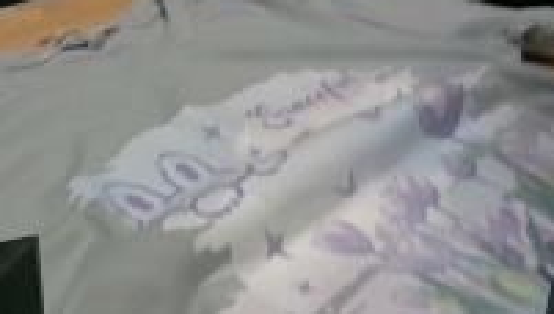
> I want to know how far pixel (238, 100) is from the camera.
320 mm, roughly.
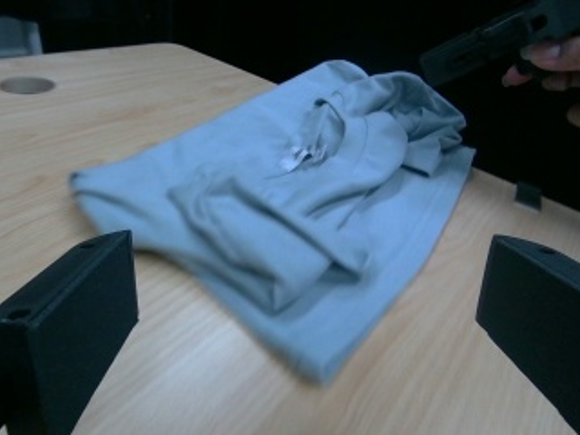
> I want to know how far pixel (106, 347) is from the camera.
76 mm, roughly.
